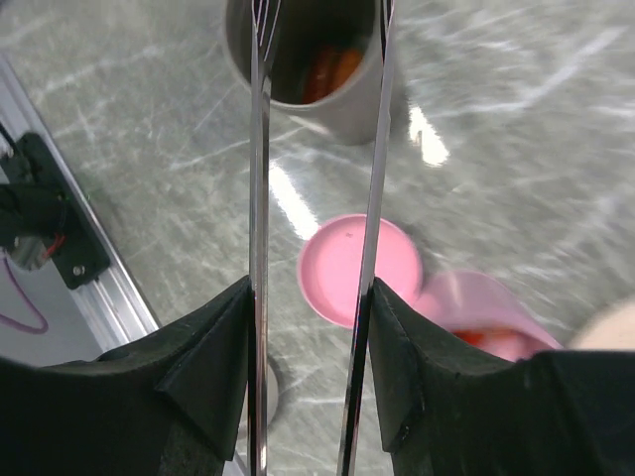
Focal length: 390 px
(1) how far is it the spot at (229, 192) to the spot at (231, 371)
(in meters) Digits only.
Solution: 0.335
(2) Need the farther of the spot at (550, 212) and the spot at (231, 371) from the camera.
Solution: spot at (550, 212)
(3) whether the spot at (224, 33) is farther from the viewer than the spot at (152, 80)
Solution: No
(4) Which of the spot at (468, 346) or the spot at (438, 440) is the shorter distance from the camera?
Solution: spot at (438, 440)
(5) Distance from the spot at (152, 80) to the spot at (224, 33) (meters)? Digits only.
Solution: 0.233
(6) Give the depth of the spot at (229, 192) relative to the camera. (in meters) Digits only.
Solution: 0.423
